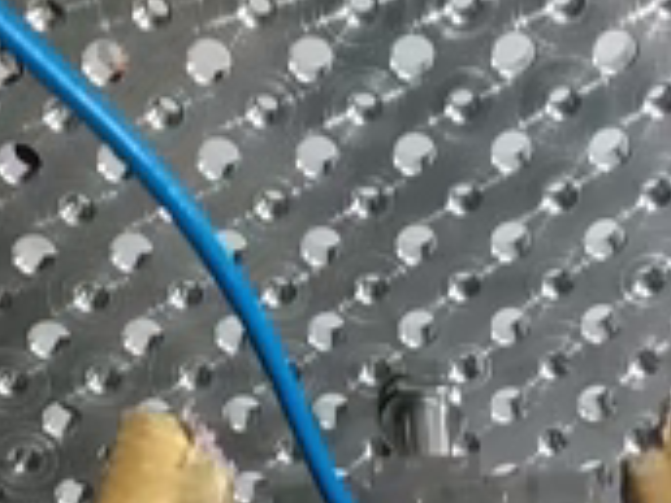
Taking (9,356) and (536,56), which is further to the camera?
(9,356)

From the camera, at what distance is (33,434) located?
0.880 ft

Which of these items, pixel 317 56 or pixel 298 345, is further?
pixel 298 345

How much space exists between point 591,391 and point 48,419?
122 millimetres

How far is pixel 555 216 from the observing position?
0.244m

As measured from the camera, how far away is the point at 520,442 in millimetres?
265

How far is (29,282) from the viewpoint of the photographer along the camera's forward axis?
254mm

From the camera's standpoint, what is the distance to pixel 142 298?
254mm

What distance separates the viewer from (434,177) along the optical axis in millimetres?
241

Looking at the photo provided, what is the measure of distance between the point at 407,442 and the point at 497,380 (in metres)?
0.025

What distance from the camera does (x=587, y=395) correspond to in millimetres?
262

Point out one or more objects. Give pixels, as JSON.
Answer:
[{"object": "blue cable", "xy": [48, 64]}]

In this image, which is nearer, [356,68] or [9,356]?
[356,68]

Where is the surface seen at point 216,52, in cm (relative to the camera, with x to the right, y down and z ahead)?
(-2.3, -3.9, 23.4)

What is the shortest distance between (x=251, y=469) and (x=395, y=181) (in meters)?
0.078

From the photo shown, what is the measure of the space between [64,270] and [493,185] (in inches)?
3.62

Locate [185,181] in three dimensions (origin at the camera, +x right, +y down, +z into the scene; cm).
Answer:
(-3.1, -1.4, 24.4)

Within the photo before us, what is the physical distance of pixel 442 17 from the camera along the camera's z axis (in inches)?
9.00
